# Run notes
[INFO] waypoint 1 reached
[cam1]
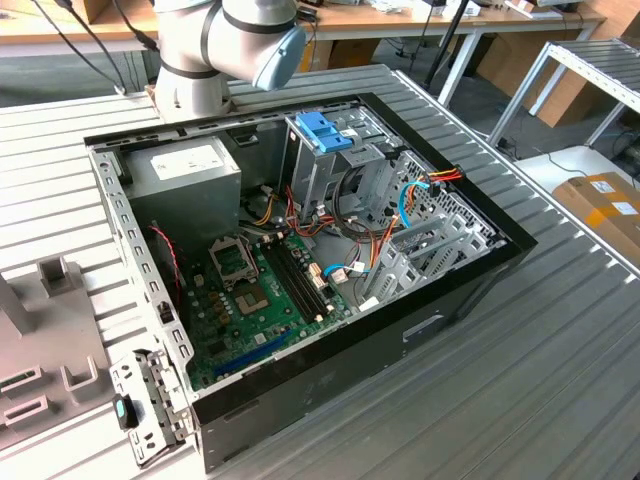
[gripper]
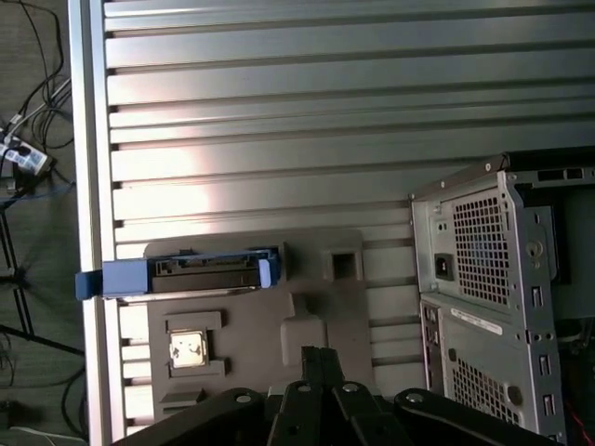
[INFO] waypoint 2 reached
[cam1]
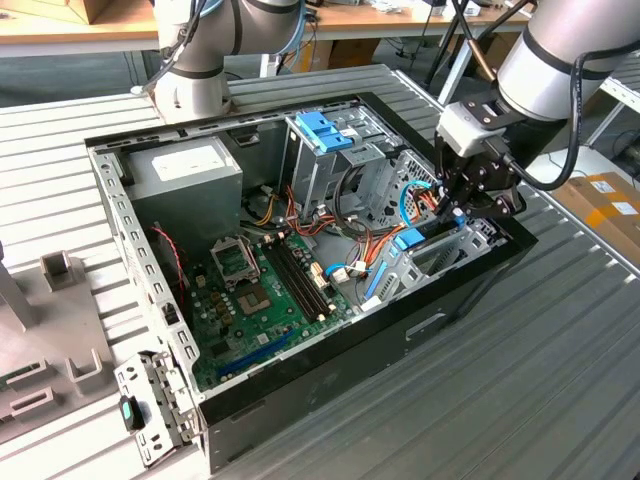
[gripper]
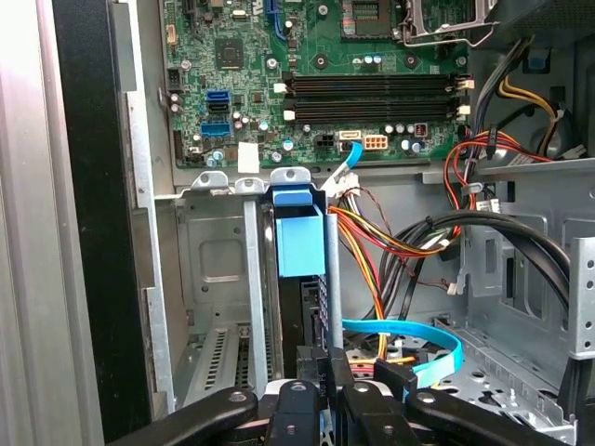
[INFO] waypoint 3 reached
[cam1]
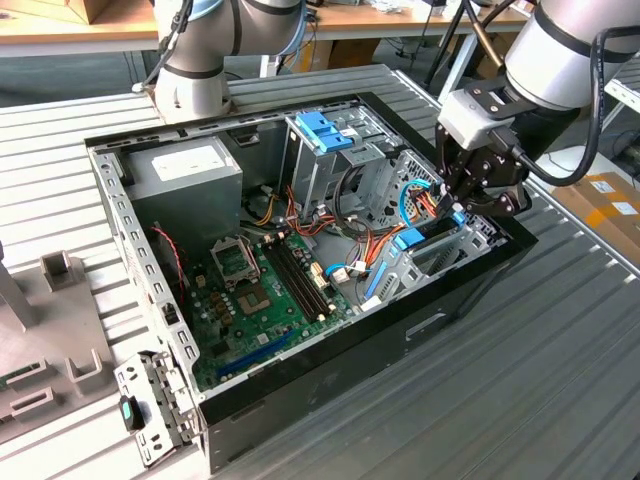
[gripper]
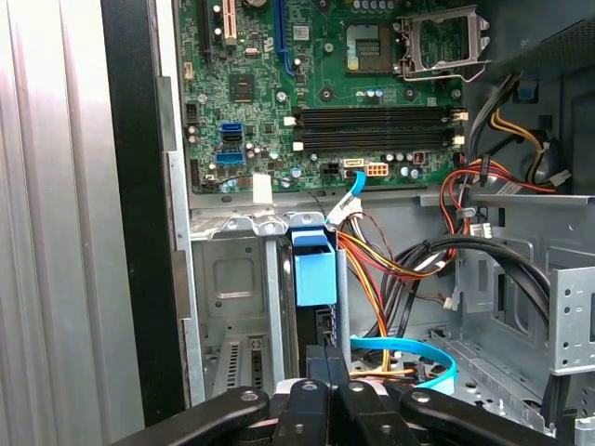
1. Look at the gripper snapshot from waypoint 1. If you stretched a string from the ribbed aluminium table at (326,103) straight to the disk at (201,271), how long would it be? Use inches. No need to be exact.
9
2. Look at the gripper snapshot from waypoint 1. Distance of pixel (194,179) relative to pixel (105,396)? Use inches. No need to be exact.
9
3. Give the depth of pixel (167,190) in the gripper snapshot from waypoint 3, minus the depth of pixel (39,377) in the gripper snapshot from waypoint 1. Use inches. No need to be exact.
-40
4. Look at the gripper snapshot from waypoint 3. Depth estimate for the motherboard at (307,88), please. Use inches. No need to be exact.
12
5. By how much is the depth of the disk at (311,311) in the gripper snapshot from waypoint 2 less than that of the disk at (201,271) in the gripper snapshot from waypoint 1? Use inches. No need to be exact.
2
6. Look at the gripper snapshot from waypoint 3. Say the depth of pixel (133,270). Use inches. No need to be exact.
6
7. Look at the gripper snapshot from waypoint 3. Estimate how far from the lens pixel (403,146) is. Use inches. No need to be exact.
13
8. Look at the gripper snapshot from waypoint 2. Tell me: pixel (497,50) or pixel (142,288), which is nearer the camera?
pixel (142,288)
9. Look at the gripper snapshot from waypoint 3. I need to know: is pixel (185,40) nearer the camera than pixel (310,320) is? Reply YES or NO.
NO
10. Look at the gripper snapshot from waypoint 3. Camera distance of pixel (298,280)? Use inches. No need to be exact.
7
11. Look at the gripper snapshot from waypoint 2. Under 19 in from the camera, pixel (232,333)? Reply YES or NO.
YES
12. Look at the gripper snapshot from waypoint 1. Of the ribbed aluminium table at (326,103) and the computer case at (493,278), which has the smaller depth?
computer case
